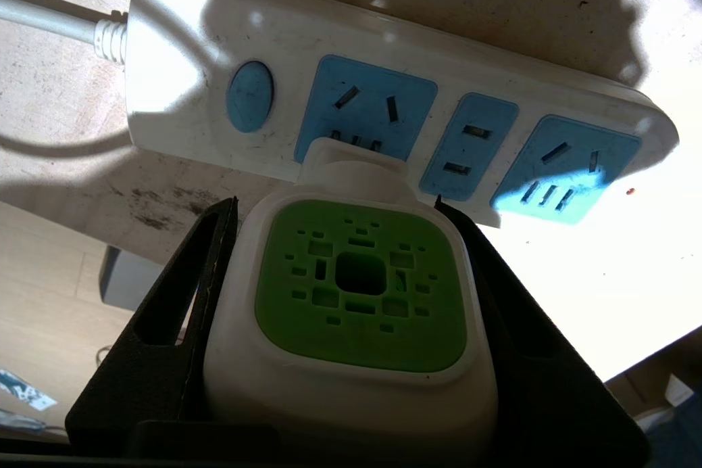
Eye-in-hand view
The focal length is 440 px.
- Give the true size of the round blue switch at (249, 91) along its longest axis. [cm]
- 2.1 cm
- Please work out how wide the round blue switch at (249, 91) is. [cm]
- 1.3 cm
